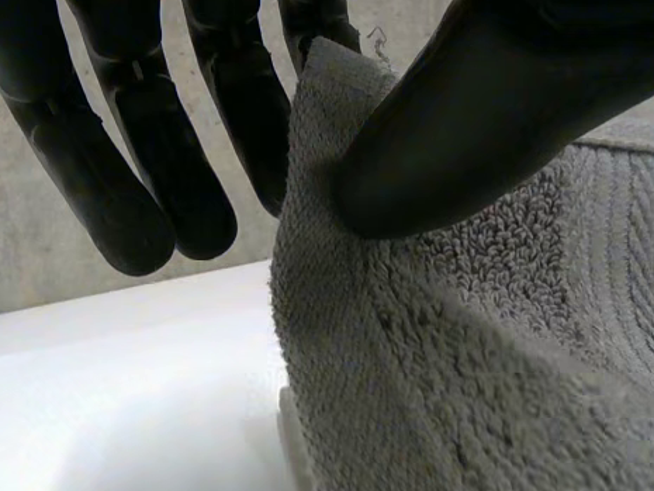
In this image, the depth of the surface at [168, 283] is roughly 54.5 centimetres.
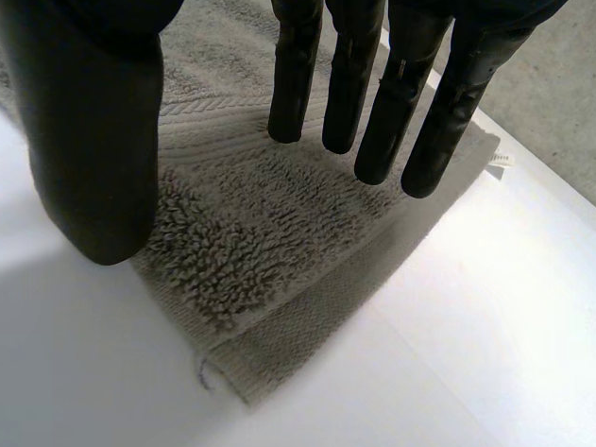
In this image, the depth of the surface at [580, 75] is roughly 49.6 centimetres.
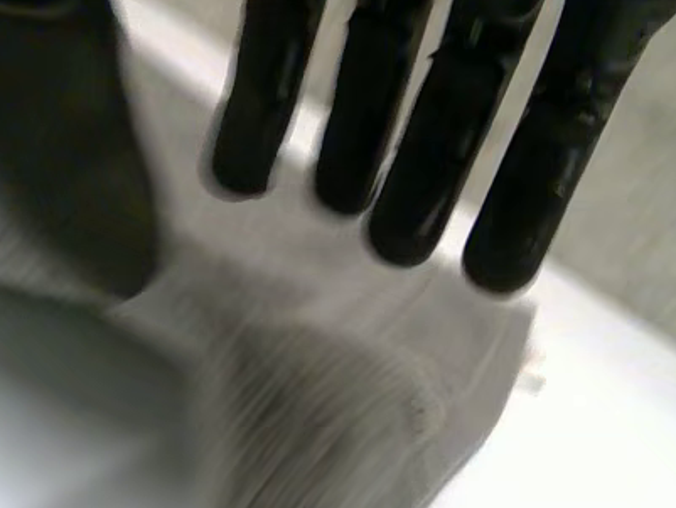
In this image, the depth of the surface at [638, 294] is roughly 63.0 centimetres.
